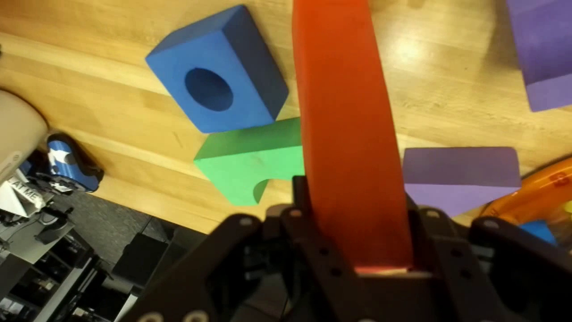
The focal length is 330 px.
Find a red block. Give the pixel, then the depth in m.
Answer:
(348, 124), 0.141 m

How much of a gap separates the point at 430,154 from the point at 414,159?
0.038ft

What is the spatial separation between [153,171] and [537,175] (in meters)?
0.42

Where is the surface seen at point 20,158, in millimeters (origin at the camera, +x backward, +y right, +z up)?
(-404, -327, 3)

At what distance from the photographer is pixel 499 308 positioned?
2.86 inches

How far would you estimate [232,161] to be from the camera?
300 mm

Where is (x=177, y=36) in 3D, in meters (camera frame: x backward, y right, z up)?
(-0.232, -0.077, 0.089)

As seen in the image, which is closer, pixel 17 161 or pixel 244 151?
pixel 244 151

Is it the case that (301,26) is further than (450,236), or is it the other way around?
(301,26)

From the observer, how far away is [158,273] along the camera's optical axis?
2.31 meters

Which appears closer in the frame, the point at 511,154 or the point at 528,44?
the point at 528,44

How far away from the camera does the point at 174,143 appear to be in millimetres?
376

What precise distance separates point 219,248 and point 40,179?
1.615 feet

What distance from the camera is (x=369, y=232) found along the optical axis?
0.13m

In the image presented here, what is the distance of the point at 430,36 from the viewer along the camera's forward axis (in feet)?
0.65

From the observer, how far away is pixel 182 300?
0.08 m

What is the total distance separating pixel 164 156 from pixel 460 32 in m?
0.34

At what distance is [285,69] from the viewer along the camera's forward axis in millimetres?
249
